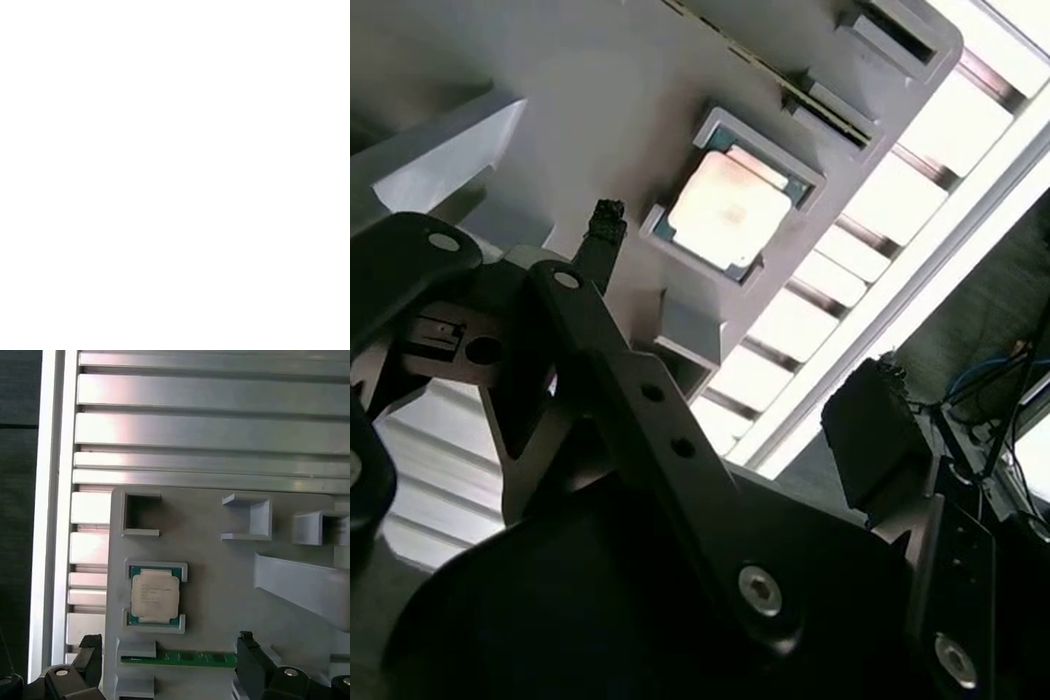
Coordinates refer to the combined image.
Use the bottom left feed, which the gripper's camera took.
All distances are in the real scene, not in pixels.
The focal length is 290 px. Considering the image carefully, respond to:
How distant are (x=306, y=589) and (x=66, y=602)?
0.212 metres

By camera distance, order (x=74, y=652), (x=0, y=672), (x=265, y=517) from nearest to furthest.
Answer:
(x=265, y=517) < (x=74, y=652) < (x=0, y=672)

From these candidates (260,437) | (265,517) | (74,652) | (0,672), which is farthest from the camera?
(0,672)

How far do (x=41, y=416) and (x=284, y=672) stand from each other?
293 mm

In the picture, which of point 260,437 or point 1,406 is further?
point 1,406

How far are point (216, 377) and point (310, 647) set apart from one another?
281 mm

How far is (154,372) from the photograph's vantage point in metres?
0.292

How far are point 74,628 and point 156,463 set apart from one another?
0.182 meters

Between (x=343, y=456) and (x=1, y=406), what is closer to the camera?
(x=343, y=456)

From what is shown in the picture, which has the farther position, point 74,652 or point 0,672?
point 0,672

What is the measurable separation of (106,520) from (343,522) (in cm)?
21.2

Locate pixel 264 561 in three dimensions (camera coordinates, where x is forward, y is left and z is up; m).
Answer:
(0.267, -0.080, -0.033)

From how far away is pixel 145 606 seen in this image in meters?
0.259

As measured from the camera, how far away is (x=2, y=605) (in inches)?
42.06

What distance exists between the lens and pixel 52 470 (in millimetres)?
280

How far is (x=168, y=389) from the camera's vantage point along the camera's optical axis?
0.290m

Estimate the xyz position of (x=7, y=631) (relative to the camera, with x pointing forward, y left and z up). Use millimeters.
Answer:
(1066, 651, -414)

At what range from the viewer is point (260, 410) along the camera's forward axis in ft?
0.972

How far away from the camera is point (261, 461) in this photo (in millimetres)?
296

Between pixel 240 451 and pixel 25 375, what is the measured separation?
120.3 centimetres

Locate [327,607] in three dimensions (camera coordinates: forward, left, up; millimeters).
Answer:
(158, -80, -43)

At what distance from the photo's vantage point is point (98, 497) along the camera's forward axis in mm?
281

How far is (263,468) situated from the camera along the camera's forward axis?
295mm
